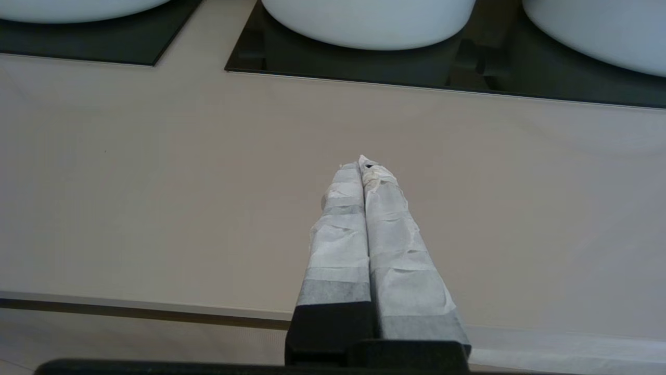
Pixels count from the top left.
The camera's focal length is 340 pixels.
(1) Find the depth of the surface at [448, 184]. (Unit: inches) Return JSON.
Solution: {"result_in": 11.2}
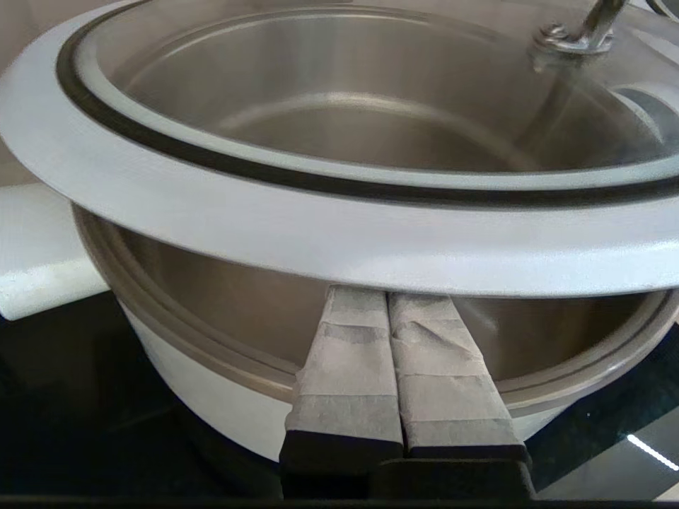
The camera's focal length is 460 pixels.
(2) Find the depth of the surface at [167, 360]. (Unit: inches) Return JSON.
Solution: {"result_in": 7.5}
